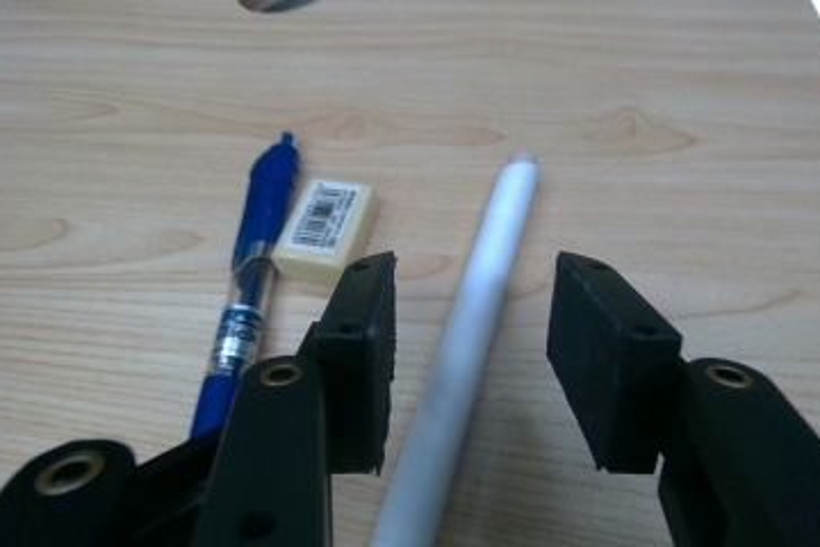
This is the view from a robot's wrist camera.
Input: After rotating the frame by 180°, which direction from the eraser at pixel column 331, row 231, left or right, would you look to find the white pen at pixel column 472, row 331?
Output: Left.
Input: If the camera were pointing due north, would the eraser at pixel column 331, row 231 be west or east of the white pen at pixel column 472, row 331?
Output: West.
